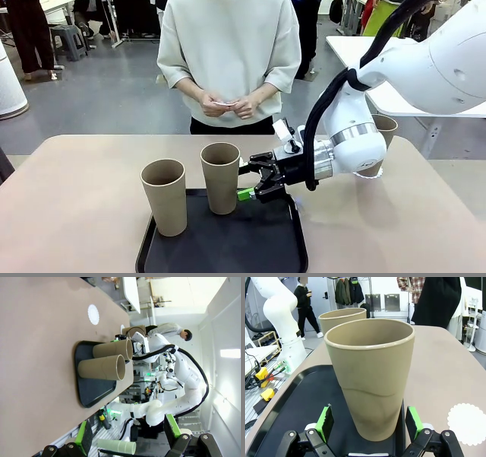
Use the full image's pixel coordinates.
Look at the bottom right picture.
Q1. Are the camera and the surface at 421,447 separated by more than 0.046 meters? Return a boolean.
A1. true

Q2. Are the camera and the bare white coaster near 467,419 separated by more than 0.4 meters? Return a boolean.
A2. false

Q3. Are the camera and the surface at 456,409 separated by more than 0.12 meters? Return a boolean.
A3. true

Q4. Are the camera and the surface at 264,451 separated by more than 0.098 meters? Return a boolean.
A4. true

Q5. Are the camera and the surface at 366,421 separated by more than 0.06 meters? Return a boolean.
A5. true

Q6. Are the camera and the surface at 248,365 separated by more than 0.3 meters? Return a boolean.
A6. true

